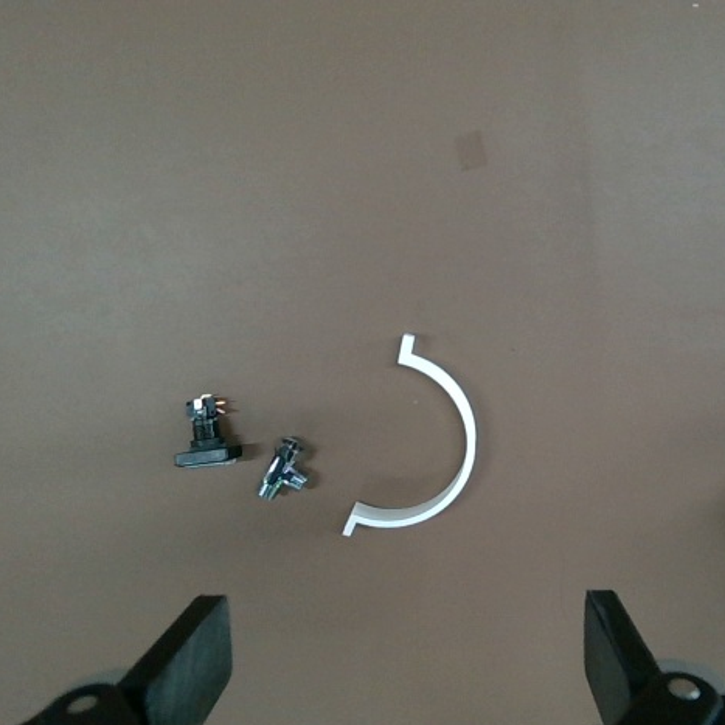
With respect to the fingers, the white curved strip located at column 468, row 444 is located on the right.
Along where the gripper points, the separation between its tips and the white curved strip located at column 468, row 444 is 37.9 cm.
